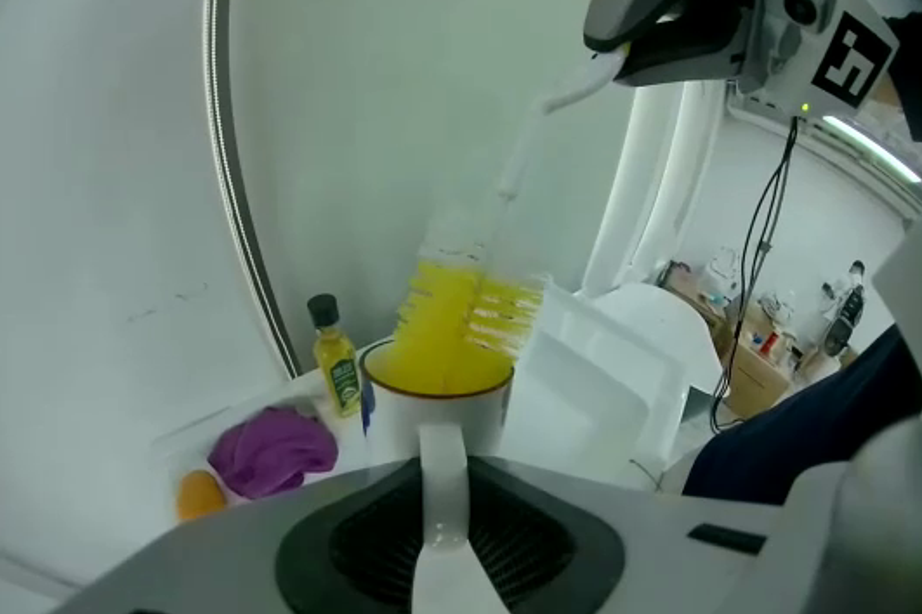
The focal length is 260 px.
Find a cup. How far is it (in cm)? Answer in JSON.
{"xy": [395, 413], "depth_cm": 10.9}
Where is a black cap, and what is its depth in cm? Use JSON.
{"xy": [322, 306], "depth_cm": 28.1}
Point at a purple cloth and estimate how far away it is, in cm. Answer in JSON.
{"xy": [264, 457], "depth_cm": 32.0}
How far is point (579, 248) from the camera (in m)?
1.257
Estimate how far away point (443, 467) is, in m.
0.096
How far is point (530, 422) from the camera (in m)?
0.574
